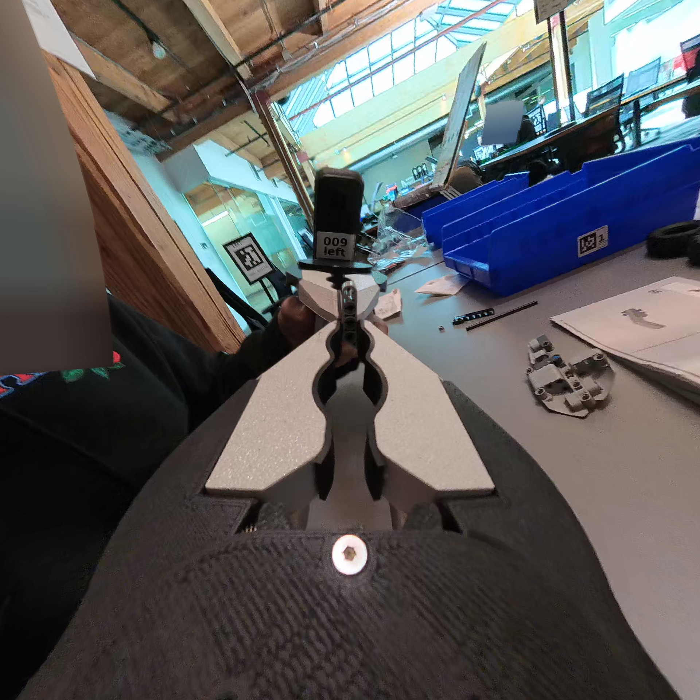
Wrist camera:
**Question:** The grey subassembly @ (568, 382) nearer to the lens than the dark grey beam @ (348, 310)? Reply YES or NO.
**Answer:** NO.

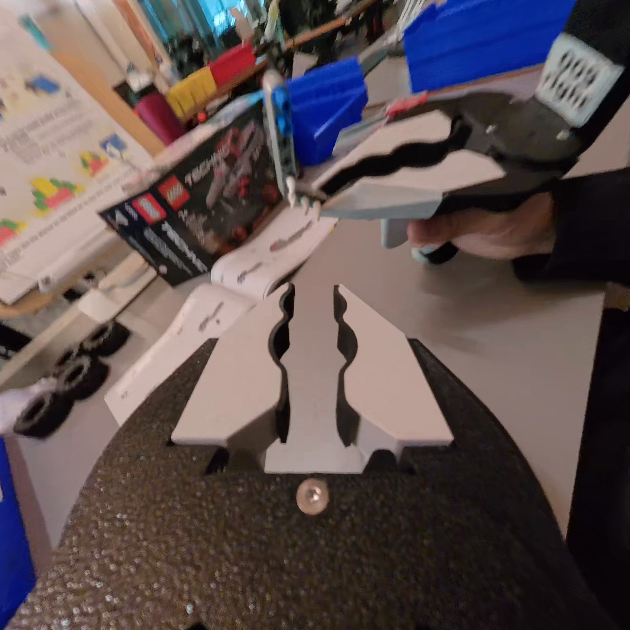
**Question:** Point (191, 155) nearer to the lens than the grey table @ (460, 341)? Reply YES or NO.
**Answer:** NO.

